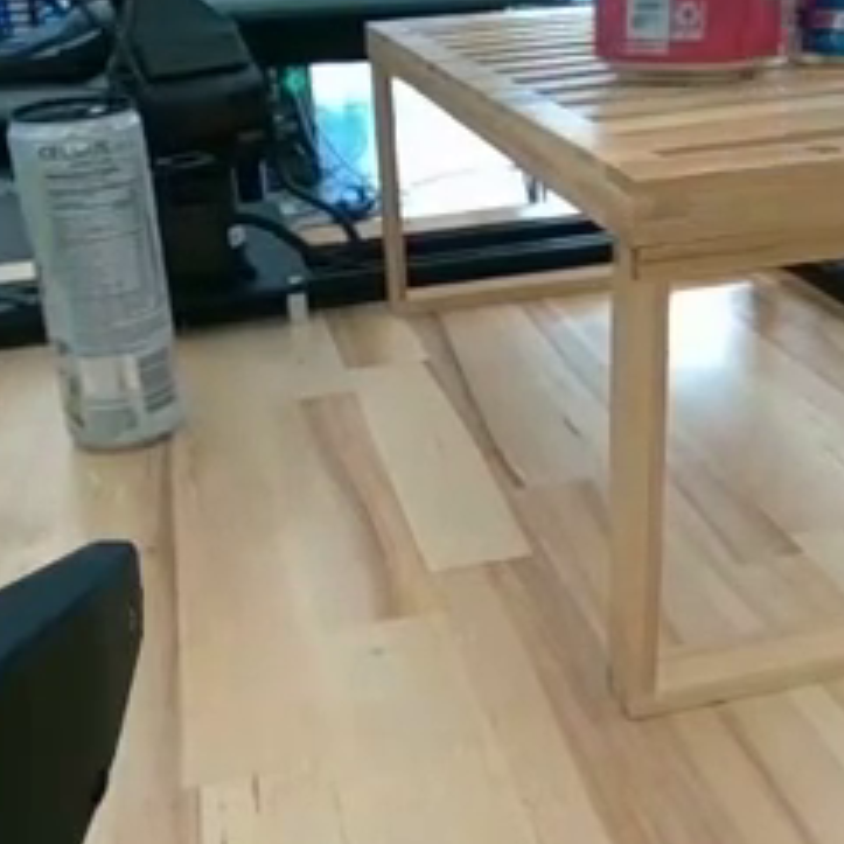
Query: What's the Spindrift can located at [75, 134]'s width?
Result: 5.5 centimetres
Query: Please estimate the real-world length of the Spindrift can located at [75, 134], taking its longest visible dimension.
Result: 15.6 centimetres
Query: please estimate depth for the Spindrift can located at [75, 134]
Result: 47.7 centimetres
